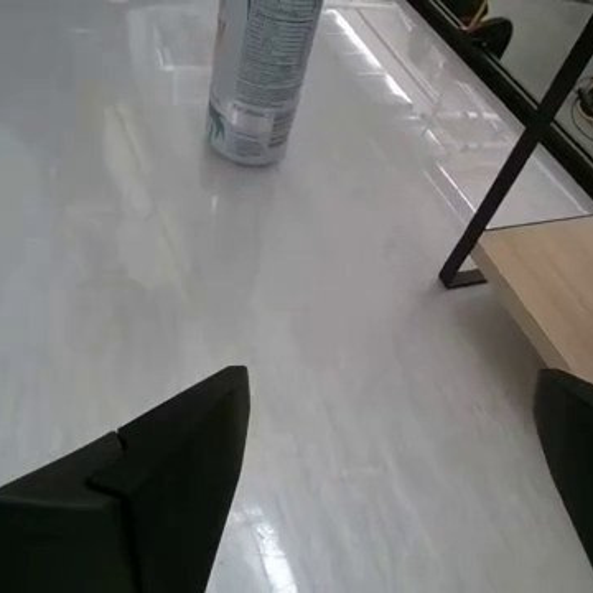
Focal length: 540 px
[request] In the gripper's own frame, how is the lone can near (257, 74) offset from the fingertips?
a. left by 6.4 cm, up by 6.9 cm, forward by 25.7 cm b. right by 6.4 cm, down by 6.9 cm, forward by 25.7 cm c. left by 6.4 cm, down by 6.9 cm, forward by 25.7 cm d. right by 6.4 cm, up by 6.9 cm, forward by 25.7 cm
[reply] a.
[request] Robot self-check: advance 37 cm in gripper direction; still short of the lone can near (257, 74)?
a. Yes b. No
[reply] b.
